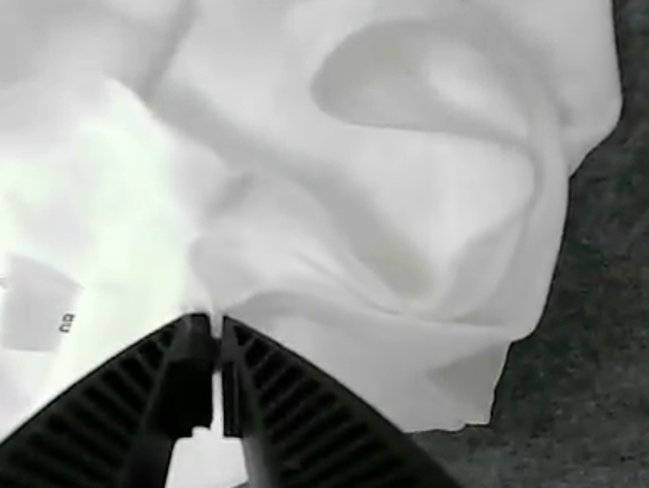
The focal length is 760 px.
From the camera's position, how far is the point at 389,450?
98mm

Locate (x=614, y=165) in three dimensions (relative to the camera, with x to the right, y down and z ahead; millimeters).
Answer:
(60, -16, 166)

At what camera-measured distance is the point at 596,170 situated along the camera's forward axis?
0.17m

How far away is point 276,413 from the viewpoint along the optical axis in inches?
4.14

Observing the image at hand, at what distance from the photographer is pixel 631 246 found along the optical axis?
0.18 meters

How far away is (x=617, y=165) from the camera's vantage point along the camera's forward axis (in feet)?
0.54

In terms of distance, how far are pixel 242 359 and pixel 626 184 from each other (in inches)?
3.77

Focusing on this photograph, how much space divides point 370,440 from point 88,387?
0.131 feet

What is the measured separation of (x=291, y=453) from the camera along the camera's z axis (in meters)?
0.10

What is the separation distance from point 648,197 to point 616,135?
0.057 ft

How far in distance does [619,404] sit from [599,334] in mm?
24

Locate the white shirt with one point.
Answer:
(279, 105)

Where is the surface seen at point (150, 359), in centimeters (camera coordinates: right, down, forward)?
(-2.7, 1.8, 11.7)

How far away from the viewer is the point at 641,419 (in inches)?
8.09

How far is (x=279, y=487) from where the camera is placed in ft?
0.30
